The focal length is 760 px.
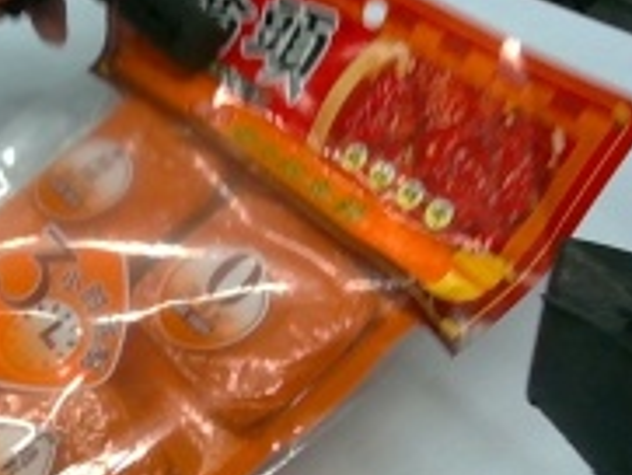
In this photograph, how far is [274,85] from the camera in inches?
10.75

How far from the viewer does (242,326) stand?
0.234 metres

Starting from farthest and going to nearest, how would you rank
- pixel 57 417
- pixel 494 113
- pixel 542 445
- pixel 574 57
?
pixel 574 57
pixel 542 445
pixel 494 113
pixel 57 417

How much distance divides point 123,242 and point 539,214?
0.129m

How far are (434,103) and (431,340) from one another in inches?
3.56

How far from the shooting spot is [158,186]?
0.866ft

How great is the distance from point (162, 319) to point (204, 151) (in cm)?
6.9

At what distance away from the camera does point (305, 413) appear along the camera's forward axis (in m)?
0.225

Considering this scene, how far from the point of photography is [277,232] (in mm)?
253

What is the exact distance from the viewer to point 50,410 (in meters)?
0.213

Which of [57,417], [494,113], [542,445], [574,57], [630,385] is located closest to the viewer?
[630,385]

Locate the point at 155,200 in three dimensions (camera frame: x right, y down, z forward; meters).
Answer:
(-0.056, -0.013, 0.260)

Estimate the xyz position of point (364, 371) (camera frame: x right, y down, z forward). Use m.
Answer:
(0.013, 0.040, 0.231)

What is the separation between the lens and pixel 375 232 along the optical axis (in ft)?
0.806

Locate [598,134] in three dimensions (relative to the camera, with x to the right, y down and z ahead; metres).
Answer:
(0.077, -0.029, 0.230)

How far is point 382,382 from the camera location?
0.903ft

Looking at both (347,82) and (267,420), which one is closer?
(267,420)

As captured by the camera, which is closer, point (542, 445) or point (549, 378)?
point (549, 378)

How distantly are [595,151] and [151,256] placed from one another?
0.135 m

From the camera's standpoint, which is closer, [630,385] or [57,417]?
[630,385]

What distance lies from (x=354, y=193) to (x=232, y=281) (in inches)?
1.96

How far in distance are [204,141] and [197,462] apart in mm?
116

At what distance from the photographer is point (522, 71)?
0.238 meters
